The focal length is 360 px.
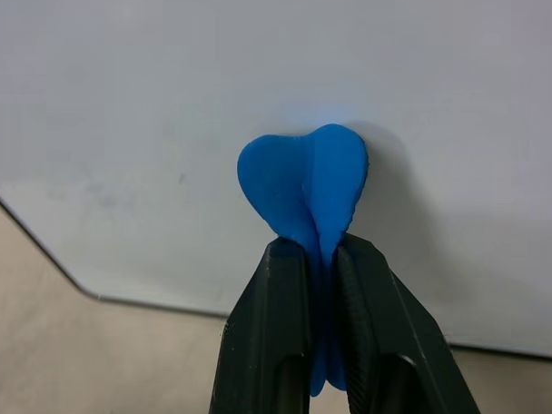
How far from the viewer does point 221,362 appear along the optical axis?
0.060 meters

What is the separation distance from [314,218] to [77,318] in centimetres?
17.9

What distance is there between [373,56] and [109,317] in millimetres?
191

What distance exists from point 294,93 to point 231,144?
28mm

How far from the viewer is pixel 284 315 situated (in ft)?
0.212

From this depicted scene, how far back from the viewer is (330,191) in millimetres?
90

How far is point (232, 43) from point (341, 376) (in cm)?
8.7

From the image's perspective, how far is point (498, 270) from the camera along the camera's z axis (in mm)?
126

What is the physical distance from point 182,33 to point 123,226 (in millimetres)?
90

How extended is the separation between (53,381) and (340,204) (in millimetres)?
198

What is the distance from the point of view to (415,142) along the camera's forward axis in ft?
0.333

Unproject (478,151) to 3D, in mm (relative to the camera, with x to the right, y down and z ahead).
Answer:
(56, -15, 98)

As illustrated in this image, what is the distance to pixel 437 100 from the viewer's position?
0.092 m

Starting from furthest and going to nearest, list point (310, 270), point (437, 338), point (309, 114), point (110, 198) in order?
point (110, 198)
point (309, 114)
point (310, 270)
point (437, 338)

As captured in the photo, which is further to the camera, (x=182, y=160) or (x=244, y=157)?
(x=182, y=160)

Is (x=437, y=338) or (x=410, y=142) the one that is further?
(x=410, y=142)

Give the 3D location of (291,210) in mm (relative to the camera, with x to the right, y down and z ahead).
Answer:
(4, 1, 91)

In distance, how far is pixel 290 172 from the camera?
0.092m

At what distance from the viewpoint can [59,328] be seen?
8.01 inches

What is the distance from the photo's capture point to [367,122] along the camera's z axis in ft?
0.334

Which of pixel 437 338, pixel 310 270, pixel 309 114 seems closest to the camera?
pixel 437 338

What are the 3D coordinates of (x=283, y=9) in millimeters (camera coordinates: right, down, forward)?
(2, -47, 85)

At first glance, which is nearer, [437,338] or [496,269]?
[437,338]
